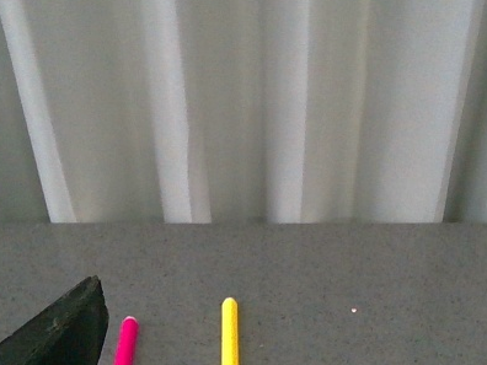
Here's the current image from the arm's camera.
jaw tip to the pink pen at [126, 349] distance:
38.8 centimeters.
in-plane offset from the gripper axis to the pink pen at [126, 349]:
Left: 13.0 centimeters; down: 28.3 centimeters.
